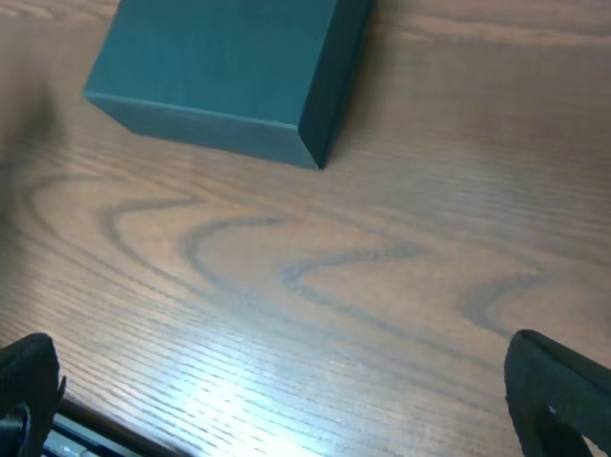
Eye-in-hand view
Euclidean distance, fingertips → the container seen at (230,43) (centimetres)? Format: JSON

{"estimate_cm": 30.2}

